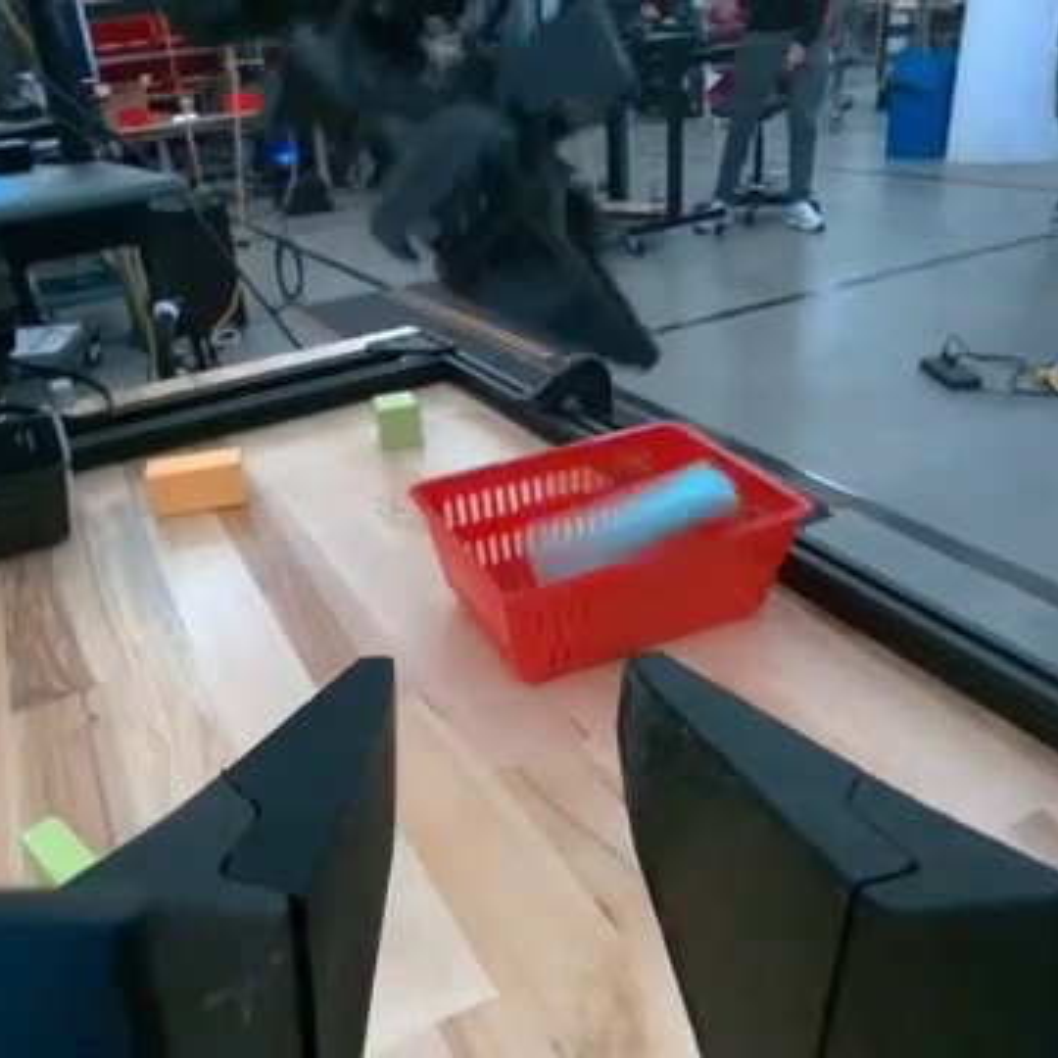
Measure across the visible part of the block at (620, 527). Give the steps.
Actual size ≈ 10.3 cm
Edges: (529, 564), (734, 483)
Size in pixels = √((734 - 529)² + (564 - 483)²) = 220 px
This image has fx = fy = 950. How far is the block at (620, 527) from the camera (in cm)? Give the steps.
Distance = focal length × actual size / size in pixels = 950 × 10.3 / 220 = 44.5 cm
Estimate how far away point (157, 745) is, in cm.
40.4
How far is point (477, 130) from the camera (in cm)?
31.8
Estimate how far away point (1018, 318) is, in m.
3.220
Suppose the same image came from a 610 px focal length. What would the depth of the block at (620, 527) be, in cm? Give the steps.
Distance = focal length × actual size / size in pixels = 610 × 10.3 / 220 = 28.6 cm
